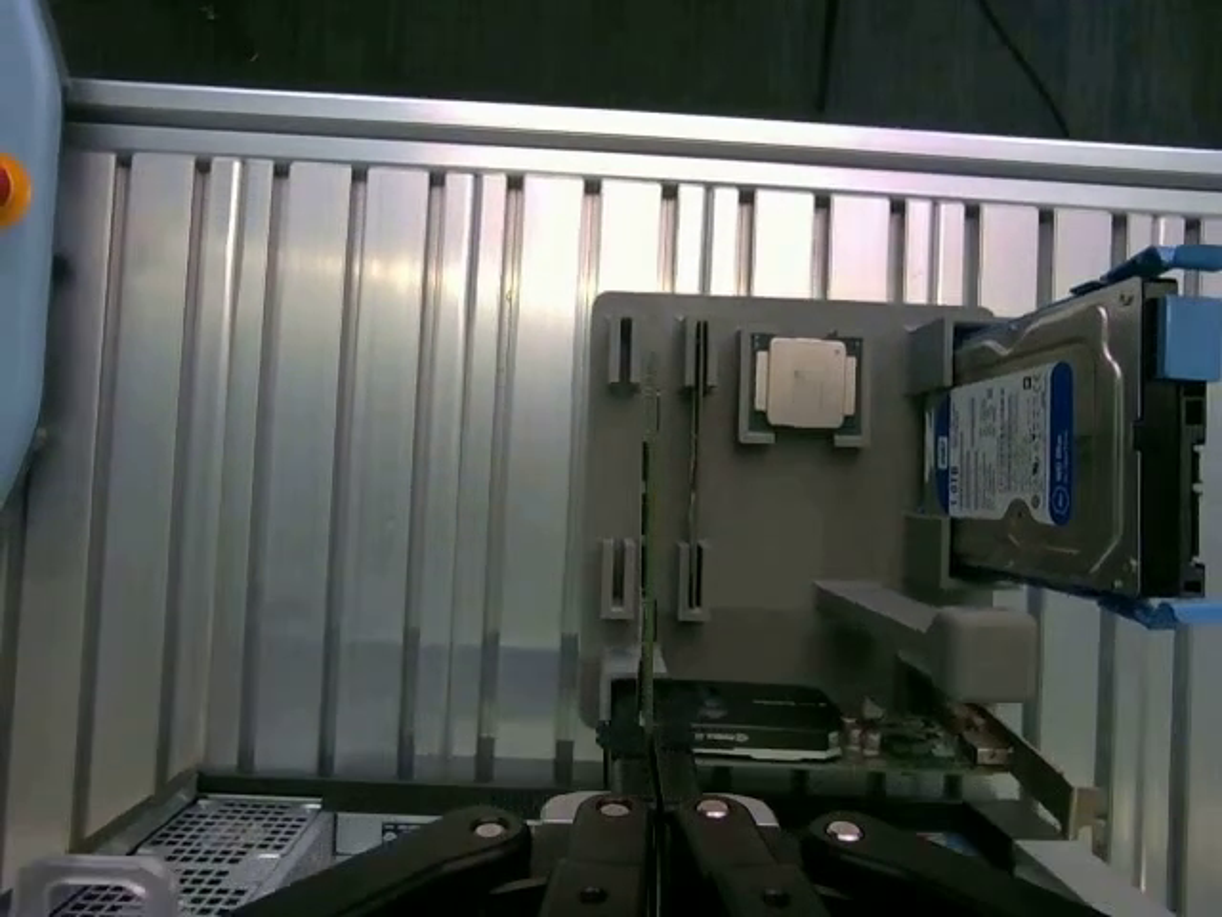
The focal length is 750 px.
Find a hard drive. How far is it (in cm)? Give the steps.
Position in the image: (1058, 444)
Opposite edges: (1063, 588), (1066, 300)
Size in the image = sqrt((1066 - 1063)**2 + (588 - 300)**2) = 288 px
True size ~ 10.3 cm
Depth = focal length * true size / size in the image = 750 * 10.3 / 288 = 26.8 cm
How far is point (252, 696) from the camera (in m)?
0.371
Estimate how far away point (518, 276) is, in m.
0.385
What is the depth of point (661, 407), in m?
0.376
